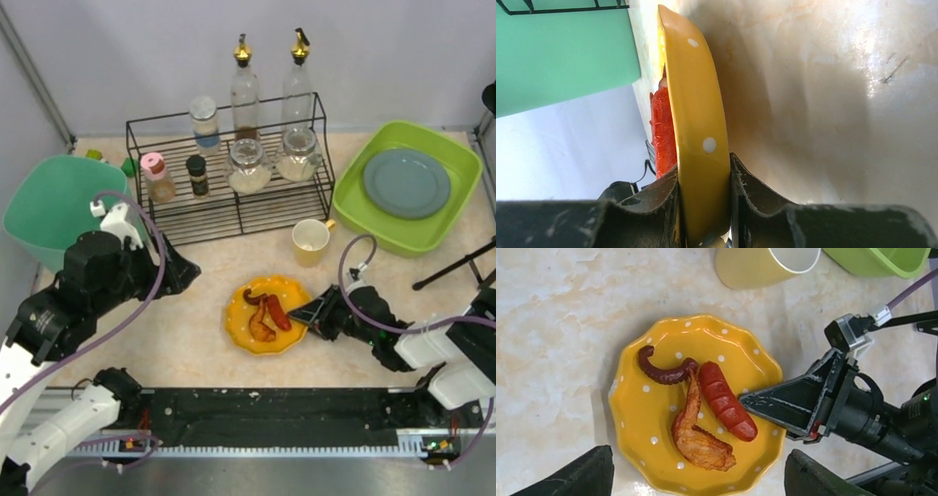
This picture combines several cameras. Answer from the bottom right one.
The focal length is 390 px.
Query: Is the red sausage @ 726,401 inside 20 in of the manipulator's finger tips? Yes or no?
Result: Yes
